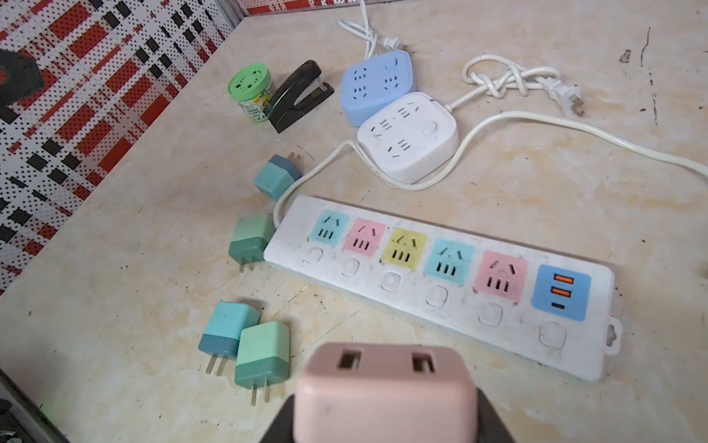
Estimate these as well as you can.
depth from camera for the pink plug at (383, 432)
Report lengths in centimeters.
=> 7.4 cm
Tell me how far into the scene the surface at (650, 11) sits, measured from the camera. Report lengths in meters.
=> 0.385 m
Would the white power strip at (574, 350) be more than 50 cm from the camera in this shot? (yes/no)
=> No
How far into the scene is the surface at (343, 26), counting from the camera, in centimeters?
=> 56.4 cm
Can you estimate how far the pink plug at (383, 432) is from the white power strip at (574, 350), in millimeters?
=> 206 mm
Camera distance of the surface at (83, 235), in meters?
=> 0.565 m
